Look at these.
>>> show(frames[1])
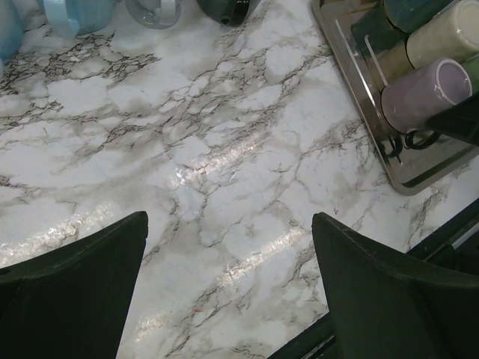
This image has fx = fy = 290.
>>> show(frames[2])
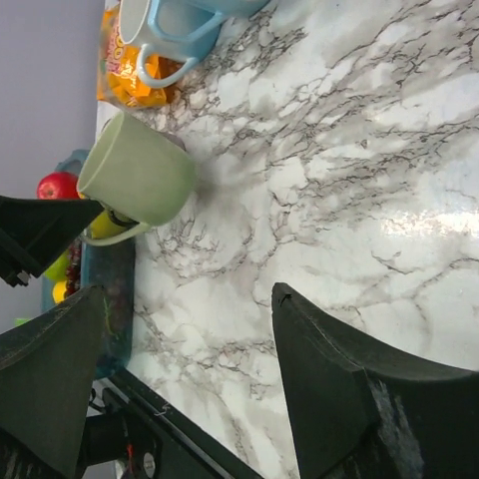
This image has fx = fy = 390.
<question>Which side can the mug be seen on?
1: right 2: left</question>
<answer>2</answer>
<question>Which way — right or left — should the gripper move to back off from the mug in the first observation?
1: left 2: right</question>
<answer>1</answer>
